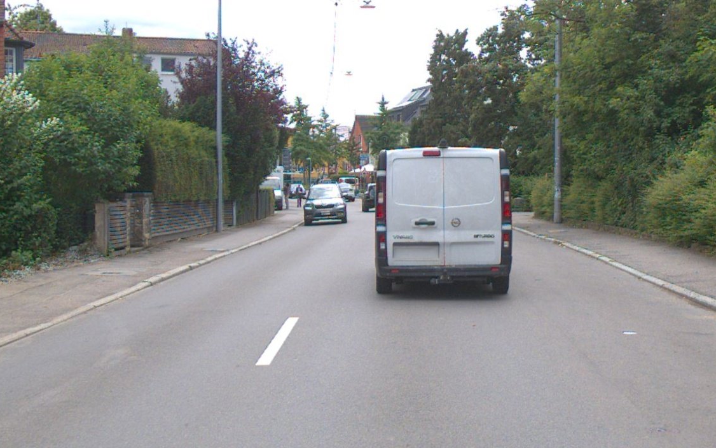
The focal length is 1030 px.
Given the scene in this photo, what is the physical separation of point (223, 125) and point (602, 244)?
14.8 m

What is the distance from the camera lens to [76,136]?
2082 cm

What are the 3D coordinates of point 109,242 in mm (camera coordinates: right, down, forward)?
(-5031, 342, 21328)

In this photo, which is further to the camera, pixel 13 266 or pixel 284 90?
pixel 284 90

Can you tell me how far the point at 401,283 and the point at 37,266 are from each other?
9086 millimetres

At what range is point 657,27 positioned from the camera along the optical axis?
2708 centimetres

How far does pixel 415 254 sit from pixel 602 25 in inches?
622

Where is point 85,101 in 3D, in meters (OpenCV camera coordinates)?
(-5.59, -2.42, 21.58)

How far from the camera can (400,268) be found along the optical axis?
520 inches

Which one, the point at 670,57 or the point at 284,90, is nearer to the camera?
the point at 670,57

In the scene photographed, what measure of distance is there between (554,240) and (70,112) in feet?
40.9

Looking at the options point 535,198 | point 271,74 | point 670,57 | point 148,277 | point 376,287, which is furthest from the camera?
point 535,198

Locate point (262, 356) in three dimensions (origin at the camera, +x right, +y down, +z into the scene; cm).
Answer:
(-86, 114, 952)

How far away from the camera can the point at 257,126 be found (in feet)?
127

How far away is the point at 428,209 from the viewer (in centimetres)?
1318

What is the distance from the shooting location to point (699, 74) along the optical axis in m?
24.6

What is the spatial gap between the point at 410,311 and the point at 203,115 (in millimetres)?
26729

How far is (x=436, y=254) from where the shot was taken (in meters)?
13.2

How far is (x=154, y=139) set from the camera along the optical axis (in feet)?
84.1

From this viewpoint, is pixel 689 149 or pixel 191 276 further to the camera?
pixel 689 149

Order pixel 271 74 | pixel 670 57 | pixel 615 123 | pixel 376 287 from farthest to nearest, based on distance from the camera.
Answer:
pixel 271 74 → pixel 615 123 → pixel 670 57 → pixel 376 287

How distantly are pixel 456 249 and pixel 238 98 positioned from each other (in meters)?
26.6

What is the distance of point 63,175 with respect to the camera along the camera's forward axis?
22.0 metres
